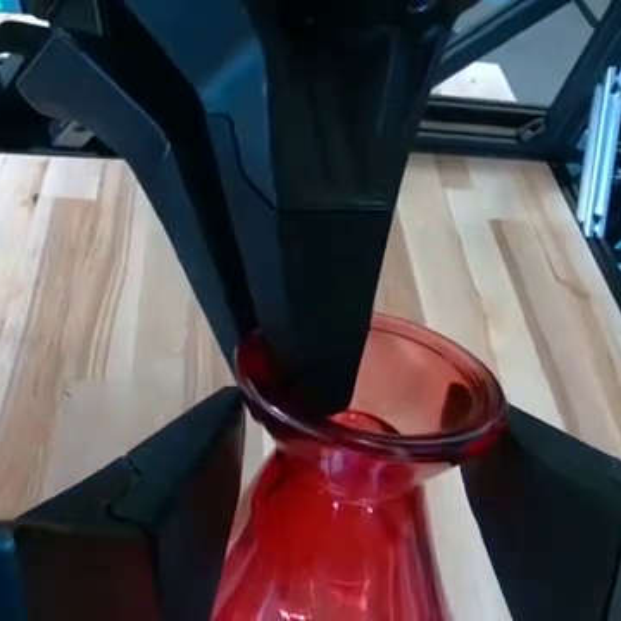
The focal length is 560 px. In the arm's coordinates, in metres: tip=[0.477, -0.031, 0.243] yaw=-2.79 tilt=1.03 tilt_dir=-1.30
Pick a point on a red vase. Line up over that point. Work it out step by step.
Red vase: at (332, 551)
Where the gripper would land: (358, 412)
Error right in the picture ≈ -0.007 m
Error up in the picture ≈ -0.028 m
Picture right, in the arm's axes = (cos(yaw), sin(yaw)) = (cos(-2.79), sin(-2.79)) = (-0.939, -0.344)
Picture up, in the arm's axes = (-sin(yaw), cos(yaw)) = (0.344, -0.939)
Move = error right * picture right + error up * picture up = -0.007 * (-0.939, -0.344) + (-0.028) * (0.344, -0.939) = (-0.003, 0.029) m
Target = tip + move = (0.477, -0.031) + (-0.003, 0.029) = (0.474, -0.002) m
Distance to move = sqrt((-0.003)^2 + 0.029^2) = 0.029 m
Lined up before moving (within 0.02 m)? 0.029 >= 0.02, so no
